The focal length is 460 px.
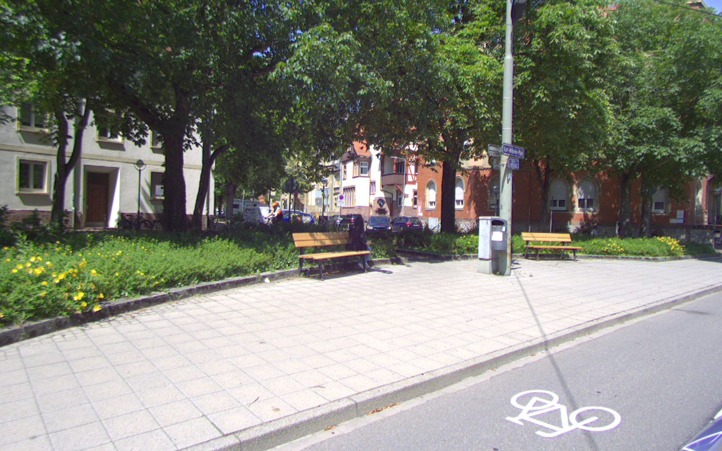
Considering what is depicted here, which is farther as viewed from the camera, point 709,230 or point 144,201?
point 709,230

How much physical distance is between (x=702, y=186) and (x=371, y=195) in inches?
1349

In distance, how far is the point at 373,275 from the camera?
942cm

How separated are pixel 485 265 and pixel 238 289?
638 cm

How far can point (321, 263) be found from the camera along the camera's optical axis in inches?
347

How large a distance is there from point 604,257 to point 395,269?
31.6 ft

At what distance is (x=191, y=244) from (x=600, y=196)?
35057 mm

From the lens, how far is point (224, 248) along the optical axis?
27.2 ft

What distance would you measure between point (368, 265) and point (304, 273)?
173cm

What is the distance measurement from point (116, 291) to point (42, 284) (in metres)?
1.00

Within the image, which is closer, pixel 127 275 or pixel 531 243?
pixel 127 275

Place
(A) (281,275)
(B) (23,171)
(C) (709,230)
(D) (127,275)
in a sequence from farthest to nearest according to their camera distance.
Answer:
(C) (709,230), (B) (23,171), (A) (281,275), (D) (127,275)

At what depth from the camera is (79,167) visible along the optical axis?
23.7 metres

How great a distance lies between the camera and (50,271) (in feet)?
16.5

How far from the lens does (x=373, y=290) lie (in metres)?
7.77

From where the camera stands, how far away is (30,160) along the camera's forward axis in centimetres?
2189

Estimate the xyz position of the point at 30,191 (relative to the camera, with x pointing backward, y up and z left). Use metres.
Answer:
(-21.96, 1.64, 16.59)

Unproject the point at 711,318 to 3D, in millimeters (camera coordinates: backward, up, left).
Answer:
(-7652, -1403, -5476)

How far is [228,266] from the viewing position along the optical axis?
25.3ft

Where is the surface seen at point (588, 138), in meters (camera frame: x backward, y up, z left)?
(-16.13, 2.84, -7.66)

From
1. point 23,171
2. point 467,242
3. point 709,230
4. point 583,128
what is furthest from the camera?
point 709,230

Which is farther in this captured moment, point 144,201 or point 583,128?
point 144,201

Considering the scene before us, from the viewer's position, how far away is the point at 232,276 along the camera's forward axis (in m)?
7.62
